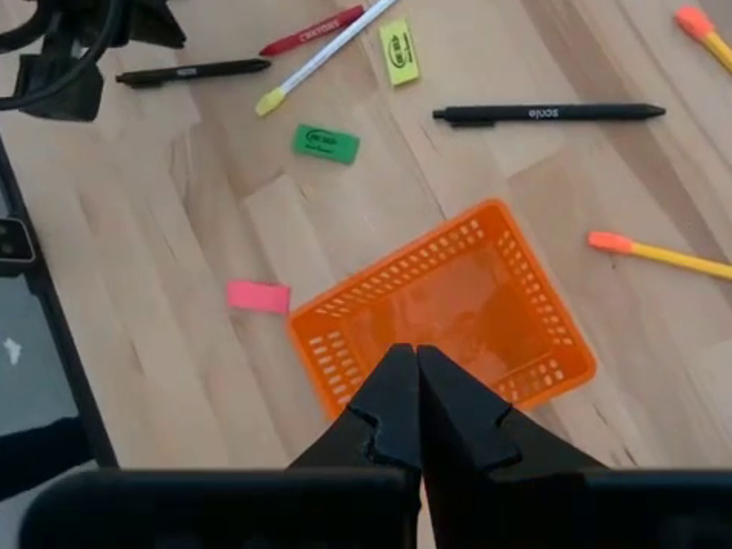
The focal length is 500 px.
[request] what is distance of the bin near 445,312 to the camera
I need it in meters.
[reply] 0.344 meters
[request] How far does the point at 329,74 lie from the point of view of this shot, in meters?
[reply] 0.377 meters
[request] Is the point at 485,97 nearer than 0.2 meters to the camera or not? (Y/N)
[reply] N
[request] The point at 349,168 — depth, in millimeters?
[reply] 370 millimeters
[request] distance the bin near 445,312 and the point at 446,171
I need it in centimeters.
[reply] 9.9 centimeters
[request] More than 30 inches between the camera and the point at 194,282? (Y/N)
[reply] N
